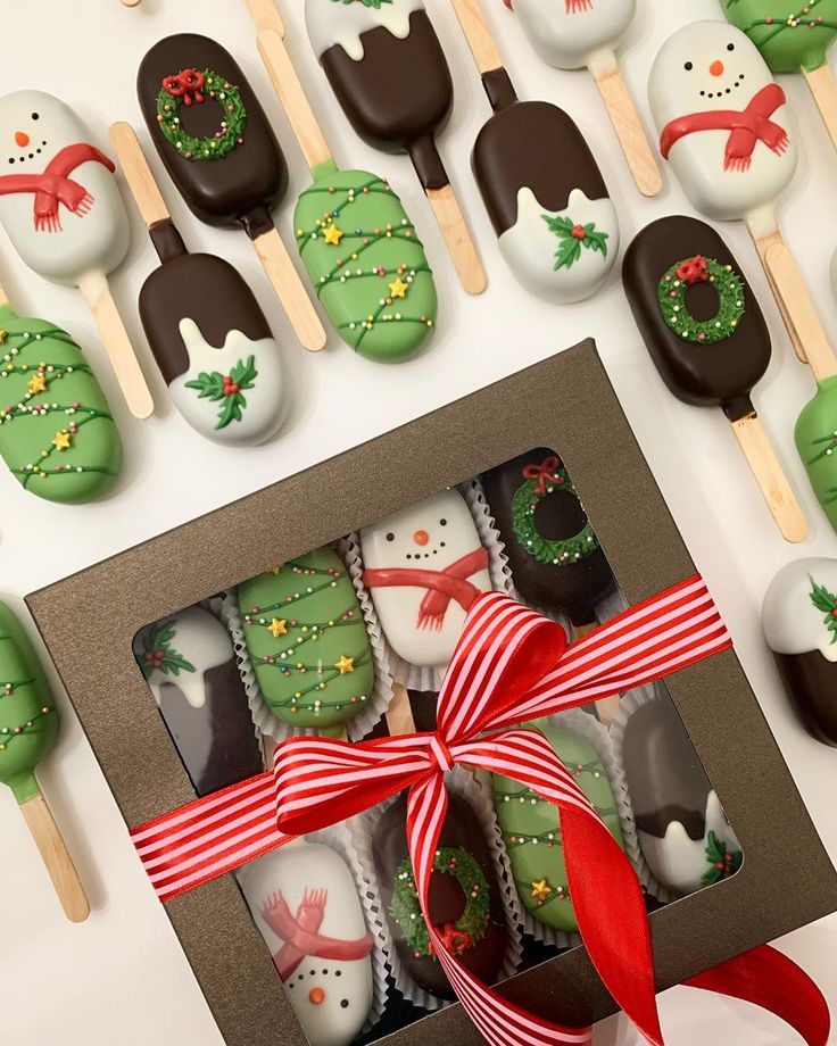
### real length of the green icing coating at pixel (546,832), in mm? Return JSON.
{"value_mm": 57}

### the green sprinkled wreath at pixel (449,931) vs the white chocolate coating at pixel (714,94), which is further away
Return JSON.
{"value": "white chocolate coating"}

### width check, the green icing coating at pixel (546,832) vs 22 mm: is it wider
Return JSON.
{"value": true}

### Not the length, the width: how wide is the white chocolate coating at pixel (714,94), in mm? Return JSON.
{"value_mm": 45}

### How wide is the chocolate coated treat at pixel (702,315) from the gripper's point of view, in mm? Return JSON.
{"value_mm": 40}

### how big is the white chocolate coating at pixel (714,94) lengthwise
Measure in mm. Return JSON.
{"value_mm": 70}

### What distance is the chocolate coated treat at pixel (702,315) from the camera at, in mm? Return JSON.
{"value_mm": 518}

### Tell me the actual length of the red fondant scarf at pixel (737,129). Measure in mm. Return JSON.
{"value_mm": 42}

